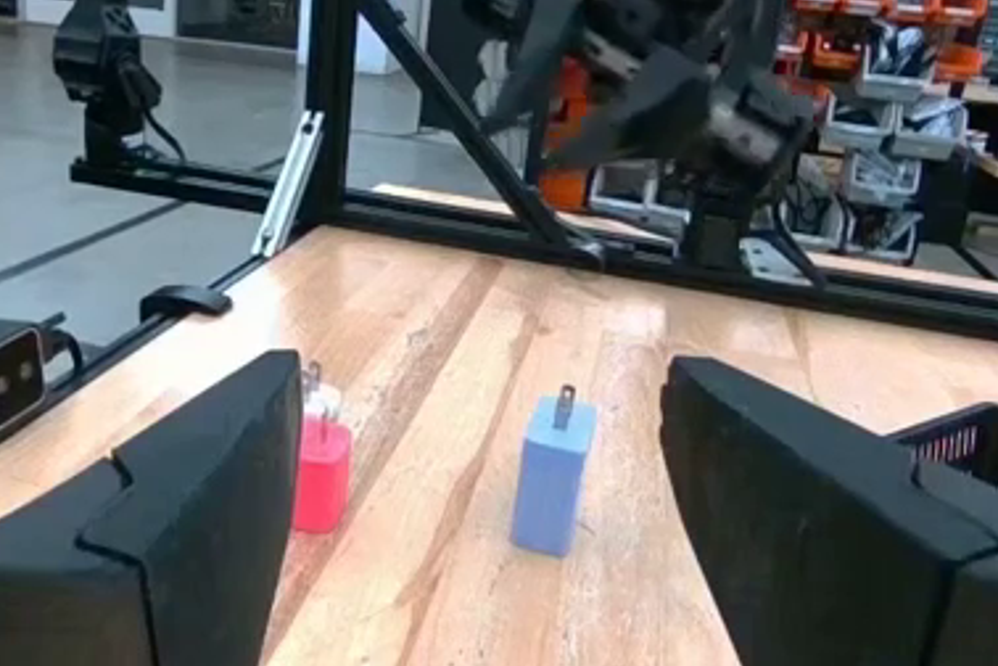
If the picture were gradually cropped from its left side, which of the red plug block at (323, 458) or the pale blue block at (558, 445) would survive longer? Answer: The pale blue block.
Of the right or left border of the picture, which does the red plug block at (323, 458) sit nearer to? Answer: Left.
